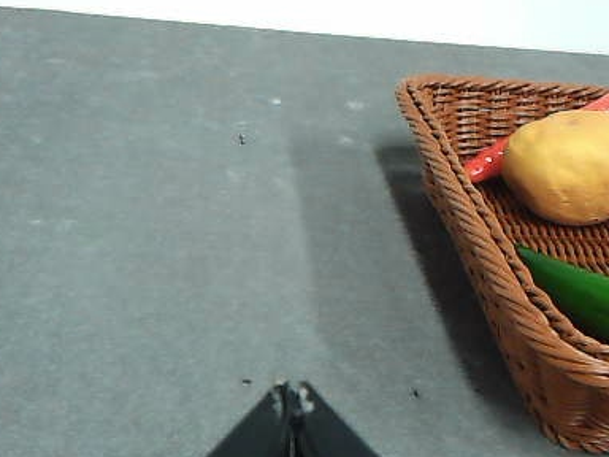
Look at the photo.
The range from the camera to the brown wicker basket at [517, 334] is 10.5 inches.
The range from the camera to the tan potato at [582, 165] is 15.6 inches.
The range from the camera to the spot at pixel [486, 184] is 18.4 inches.
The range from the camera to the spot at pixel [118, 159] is 17.9 inches.
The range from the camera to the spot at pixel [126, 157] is 17.9 inches.
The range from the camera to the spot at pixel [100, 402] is 11.0 inches.
